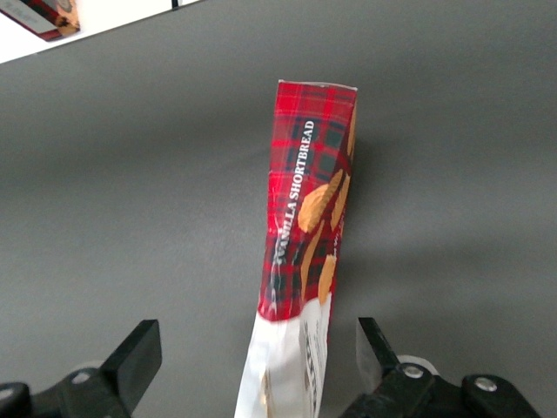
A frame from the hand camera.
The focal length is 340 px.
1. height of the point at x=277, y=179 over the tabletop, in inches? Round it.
Approx. 4 inches
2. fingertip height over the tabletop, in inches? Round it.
Approx. 4 inches
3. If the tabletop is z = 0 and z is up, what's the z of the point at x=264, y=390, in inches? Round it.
Approx. 4 inches
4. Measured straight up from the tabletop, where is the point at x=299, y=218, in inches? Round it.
Approx. 4 inches
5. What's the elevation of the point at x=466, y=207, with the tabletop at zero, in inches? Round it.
Approx. 0 inches
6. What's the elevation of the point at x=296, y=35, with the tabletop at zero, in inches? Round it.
Approx. 0 inches
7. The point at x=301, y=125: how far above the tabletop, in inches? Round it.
Approx. 4 inches
